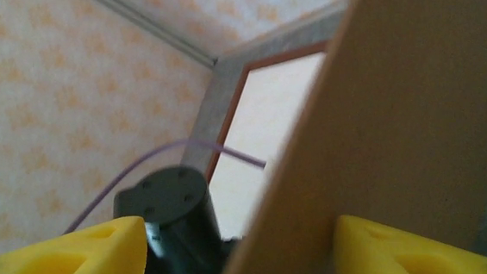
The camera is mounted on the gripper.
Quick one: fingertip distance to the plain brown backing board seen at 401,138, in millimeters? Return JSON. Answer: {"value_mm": 64}
